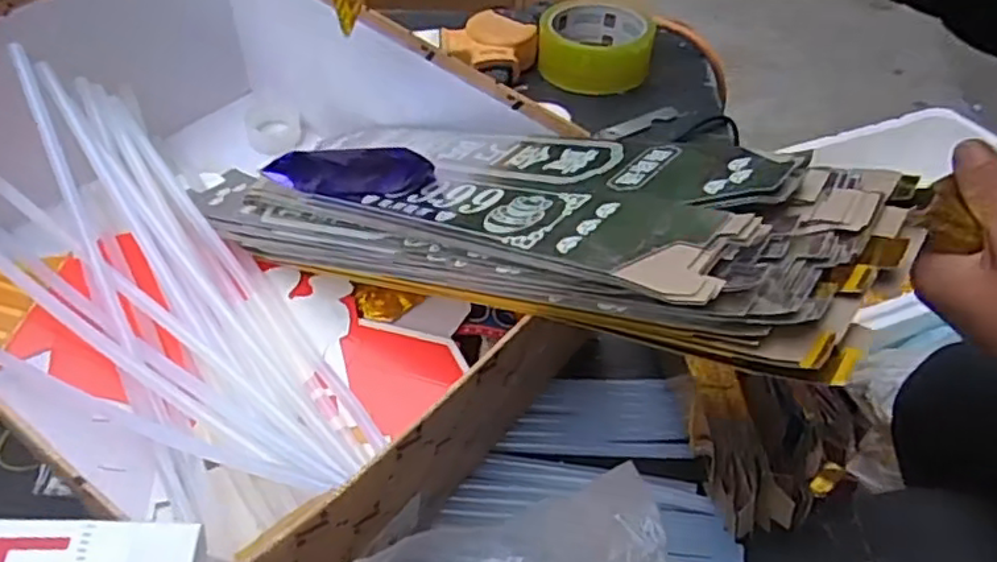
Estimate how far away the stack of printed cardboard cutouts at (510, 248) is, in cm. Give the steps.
Opposite edges: (188, 193), (858, 347)
Physical size ≈ 30.3 cm
Size in pixels = sqrt((858 - 188)^2 + (347 - 193)^2) = 687 px
Focal length ≈ 740 px
Distance = focal length * physical size / size in pixels = 740 * 30.3 / 687 = 32.6 cm
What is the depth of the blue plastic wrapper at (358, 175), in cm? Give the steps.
Opposite edges: (262, 173), (434, 168)
Physical size ≈ 8.2 cm
Size in pixels = sqrt((434 - 262)^2 + (173 - 168)^2) = 172 px
Distance = focal length * physical size / size in pixels = 740 * 8.2 / 172 = 35.3 cm
